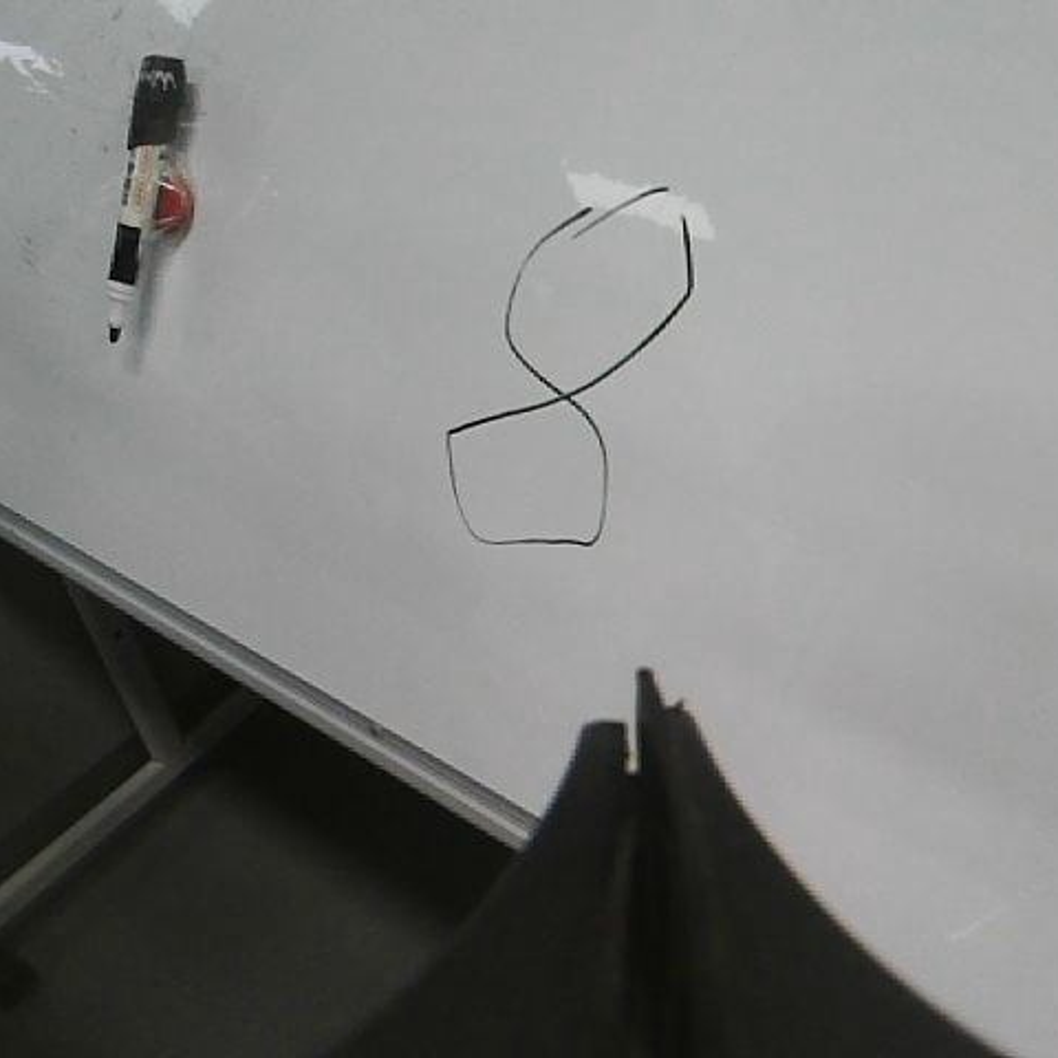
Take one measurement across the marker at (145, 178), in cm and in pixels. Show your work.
Physical size ≈ 14.6 cm
Opposite edges: (118, 341), (165, 58)
Size in the image = √((165 - 118)² + (341 - 58)²) = 287 px
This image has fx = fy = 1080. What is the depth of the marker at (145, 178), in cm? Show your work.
Distance from the camera = focal length · physical size / size in the image = 1080 · 14.6 / 287 = 54.9 cm
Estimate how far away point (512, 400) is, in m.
0.456
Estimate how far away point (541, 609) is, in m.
0.455
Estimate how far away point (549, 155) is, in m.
0.439
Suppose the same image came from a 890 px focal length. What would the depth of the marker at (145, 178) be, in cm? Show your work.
Distance from the camera = focal length · physical size / size in the image = 890 · 14.6 / 287 = 45.3 cm
